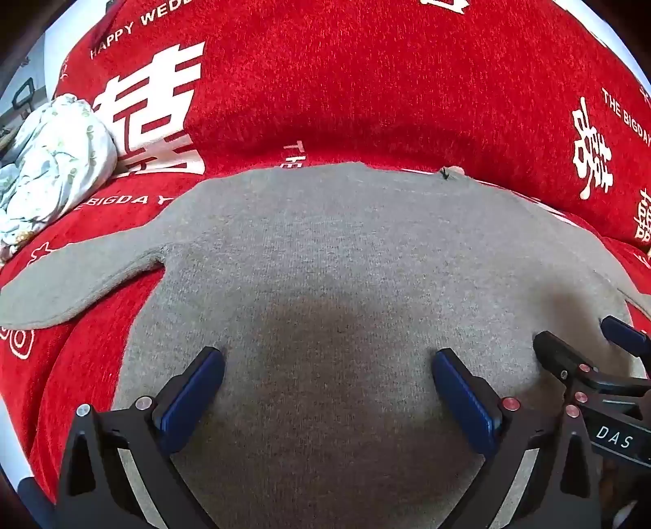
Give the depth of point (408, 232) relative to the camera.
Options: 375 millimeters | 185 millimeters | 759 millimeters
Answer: 185 millimeters
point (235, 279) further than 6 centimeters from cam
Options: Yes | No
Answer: Yes
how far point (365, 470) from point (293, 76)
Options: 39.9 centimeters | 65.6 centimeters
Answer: 39.9 centimeters
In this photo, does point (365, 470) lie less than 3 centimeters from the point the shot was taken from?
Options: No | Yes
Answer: No
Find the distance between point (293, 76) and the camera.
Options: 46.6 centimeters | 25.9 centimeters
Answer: 25.9 centimeters
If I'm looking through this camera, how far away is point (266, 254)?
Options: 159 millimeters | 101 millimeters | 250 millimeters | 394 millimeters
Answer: 159 millimeters
